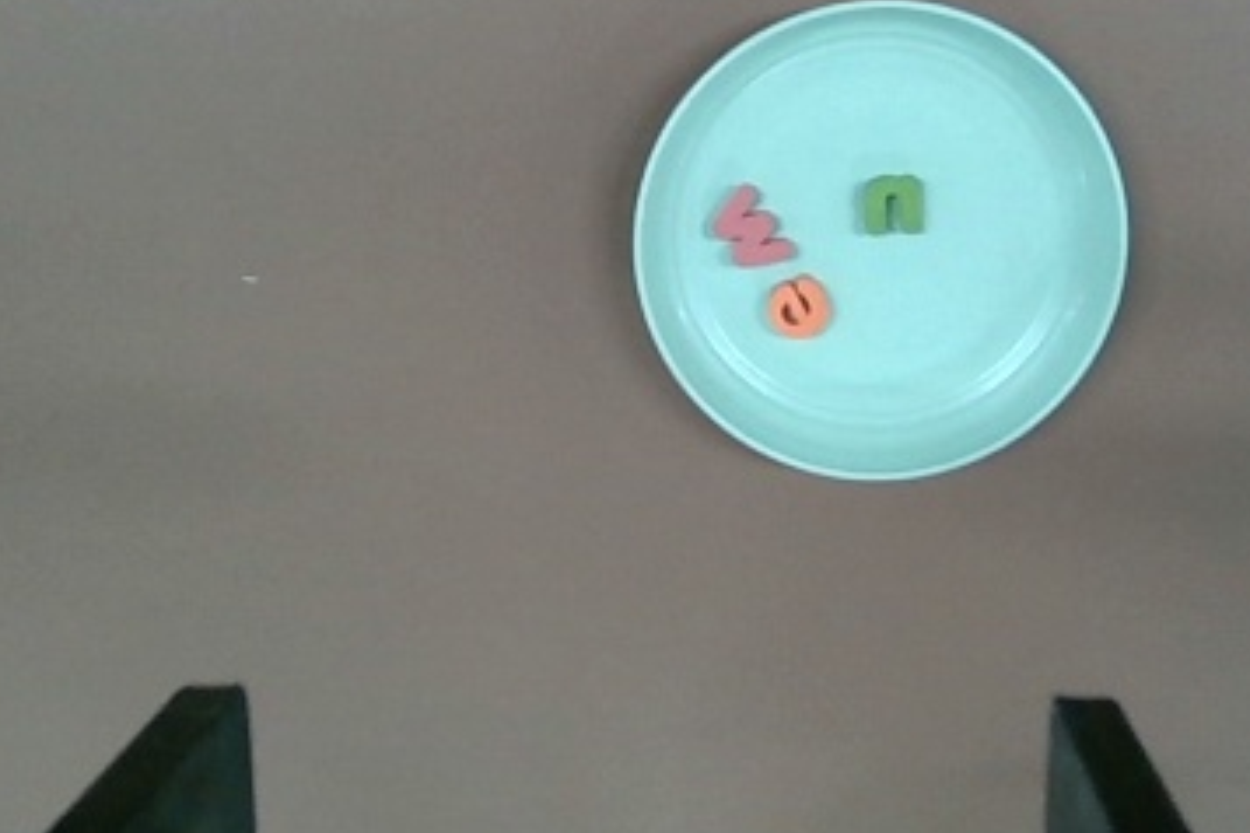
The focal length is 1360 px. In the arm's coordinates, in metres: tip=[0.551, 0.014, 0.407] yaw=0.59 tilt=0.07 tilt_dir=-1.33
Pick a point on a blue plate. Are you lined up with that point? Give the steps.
Blue plate: at (971, 316)
Where the gripper would land: (739, 198)
Offset right in the image ≈ 0.098 m
Offset up in the image ≈ -0.052 m
Image right, in the arm's axes = (cos(yaw), sin(yaw)) = (cos(0.59), sin(0.59)) = (0.831, 0.556)
Image up, in the arm's axes = (-sin(yaw), cos(yaw)) = (-0.556, 0.831)
Move = offset right × image right + offset up × image up = 0.098 × (0.831, 0.556) + (-0.052) × (-0.556, 0.831) = (0.110, 0.011) m
Target = tip + move = (0.551, 0.014) + (0.110, 0.011) = (0.661, 0.025) m
Length of the move = √(0.110² + 0.011²) = 0.111 m
Lined up (within 0.02 m)? 0.111 ≥ 0.02, so no
